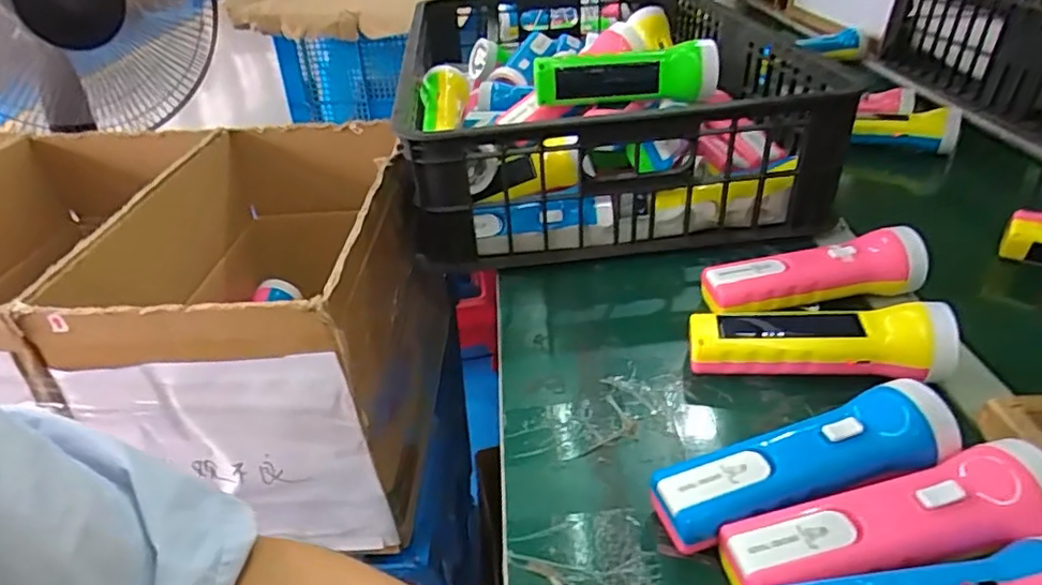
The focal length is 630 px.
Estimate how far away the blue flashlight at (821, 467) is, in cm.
35.2
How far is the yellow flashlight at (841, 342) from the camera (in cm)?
43.2
